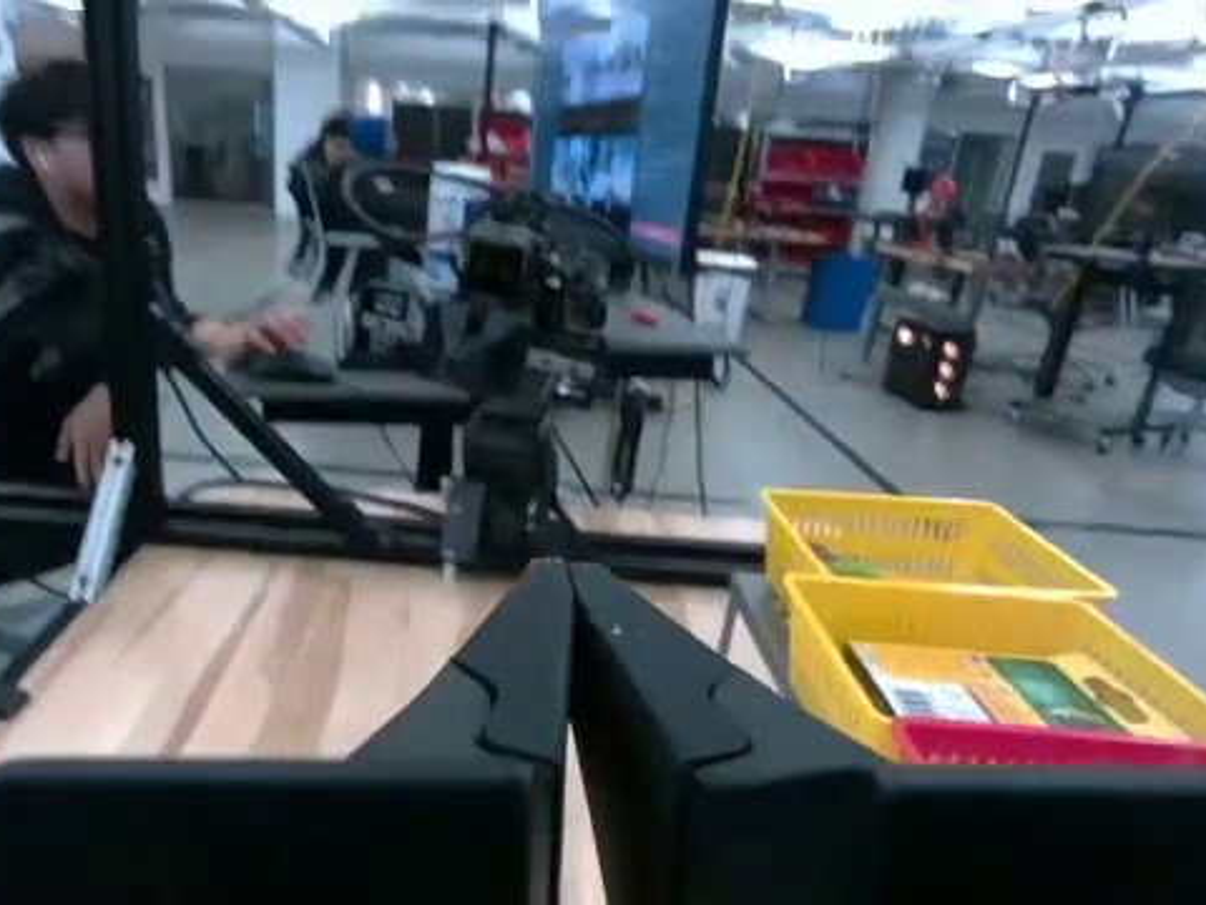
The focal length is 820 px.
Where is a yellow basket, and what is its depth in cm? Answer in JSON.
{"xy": [933, 541], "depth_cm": 50.2}
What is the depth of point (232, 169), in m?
4.41
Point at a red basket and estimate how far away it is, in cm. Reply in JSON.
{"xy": [933, 740], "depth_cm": 29.2}
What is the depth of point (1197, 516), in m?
3.62
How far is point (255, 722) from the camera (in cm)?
58.0
